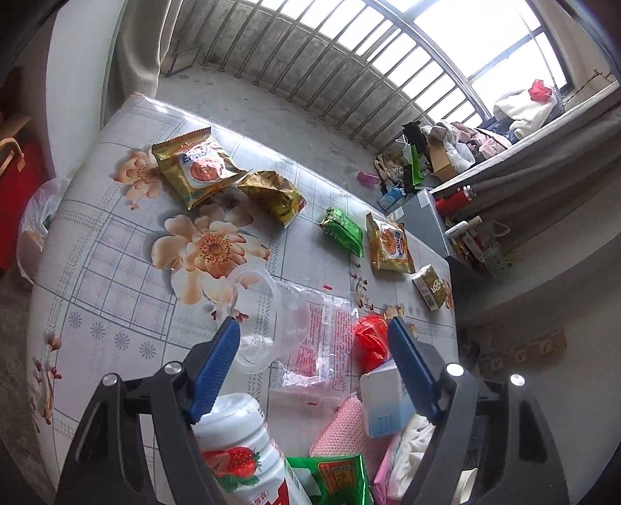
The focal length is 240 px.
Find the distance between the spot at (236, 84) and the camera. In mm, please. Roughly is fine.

~1258 millimetres

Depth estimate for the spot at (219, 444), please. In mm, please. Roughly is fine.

~106 millimetres

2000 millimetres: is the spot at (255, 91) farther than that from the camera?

no

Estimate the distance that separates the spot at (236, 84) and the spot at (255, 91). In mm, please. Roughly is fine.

~149 millimetres

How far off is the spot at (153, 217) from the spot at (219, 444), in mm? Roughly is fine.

~211 millimetres

